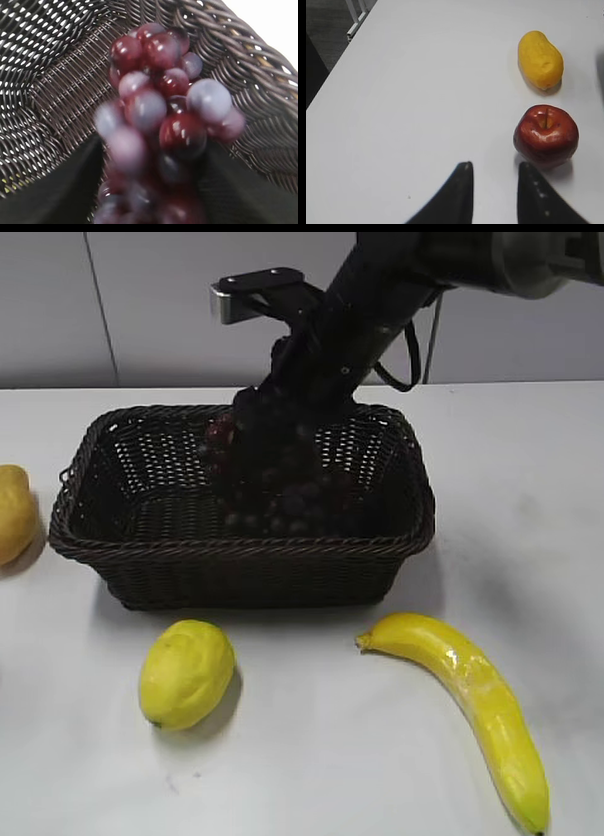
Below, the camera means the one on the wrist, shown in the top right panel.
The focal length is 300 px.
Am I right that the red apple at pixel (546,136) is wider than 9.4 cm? no
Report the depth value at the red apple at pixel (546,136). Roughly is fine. approximately 32 cm
